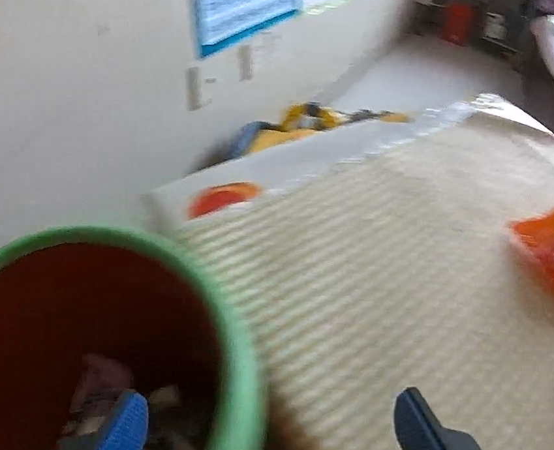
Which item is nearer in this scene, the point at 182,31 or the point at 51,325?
the point at 51,325

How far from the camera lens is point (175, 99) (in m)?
0.677

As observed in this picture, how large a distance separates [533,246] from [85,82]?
561 mm

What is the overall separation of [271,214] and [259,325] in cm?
10.4

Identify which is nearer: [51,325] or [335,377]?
[335,377]

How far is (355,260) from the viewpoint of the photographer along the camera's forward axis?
296mm

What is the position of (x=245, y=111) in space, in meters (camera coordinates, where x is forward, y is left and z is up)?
(0.913, 0.072, 0.268)

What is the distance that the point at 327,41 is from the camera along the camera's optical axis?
1.161 m

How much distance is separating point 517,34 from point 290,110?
1963 mm

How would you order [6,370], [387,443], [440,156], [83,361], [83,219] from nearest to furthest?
[387,443], [6,370], [83,361], [440,156], [83,219]

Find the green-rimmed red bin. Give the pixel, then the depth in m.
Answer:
(248, 364), 0.195 m

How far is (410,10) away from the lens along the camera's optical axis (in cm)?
195.6

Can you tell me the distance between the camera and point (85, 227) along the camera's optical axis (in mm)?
267

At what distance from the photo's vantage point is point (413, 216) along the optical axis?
33.4 cm

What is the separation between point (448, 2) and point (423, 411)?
260.3cm

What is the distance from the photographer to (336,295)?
10.73 inches

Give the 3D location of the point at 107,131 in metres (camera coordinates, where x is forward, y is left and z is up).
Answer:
(0.565, 0.254, 0.150)

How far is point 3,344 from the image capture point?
264 mm
